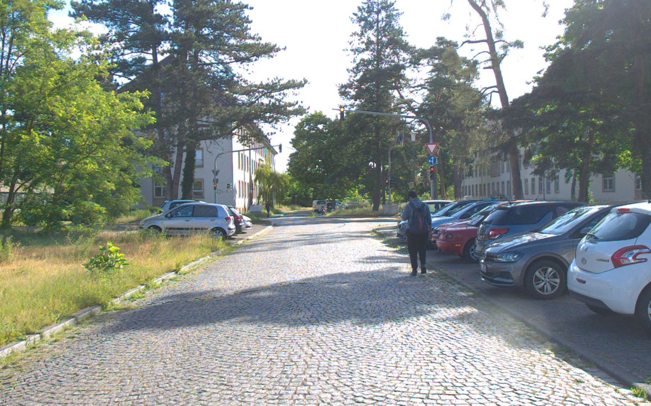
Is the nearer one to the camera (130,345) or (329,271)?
(130,345)

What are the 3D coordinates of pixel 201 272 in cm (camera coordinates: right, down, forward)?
(-294, 155, 1485)

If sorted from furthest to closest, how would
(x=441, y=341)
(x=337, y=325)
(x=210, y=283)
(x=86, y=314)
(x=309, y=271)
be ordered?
(x=309, y=271)
(x=210, y=283)
(x=86, y=314)
(x=337, y=325)
(x=441, y=341)

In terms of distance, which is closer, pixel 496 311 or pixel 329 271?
pixel 496 311

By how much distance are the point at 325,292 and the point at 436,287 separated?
2265mm

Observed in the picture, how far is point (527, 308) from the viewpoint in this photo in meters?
9.01

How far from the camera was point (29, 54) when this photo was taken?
2306cm

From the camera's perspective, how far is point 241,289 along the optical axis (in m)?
11.2

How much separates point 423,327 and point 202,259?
10945 millimetres

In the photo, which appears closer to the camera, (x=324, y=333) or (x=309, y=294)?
(x=324, y=333)

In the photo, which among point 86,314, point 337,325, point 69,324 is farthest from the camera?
point 86,314

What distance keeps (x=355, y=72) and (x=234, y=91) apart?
99.3ft

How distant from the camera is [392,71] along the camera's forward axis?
64.4 metres

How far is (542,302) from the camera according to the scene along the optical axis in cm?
947

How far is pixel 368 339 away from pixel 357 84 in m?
62.2

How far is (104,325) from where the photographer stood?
8.38 meters

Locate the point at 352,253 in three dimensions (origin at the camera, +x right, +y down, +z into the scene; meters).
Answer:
(0.78, 1.40, 18.14)

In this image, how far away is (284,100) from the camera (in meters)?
45.2

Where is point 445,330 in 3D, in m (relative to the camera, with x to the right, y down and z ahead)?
(1.44, 1.45, 7.49)

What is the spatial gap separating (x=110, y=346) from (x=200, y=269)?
8.47 metres

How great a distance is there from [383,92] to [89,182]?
46213 millimetres

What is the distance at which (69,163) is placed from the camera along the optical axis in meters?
22.1

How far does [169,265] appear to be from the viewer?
1454 cm
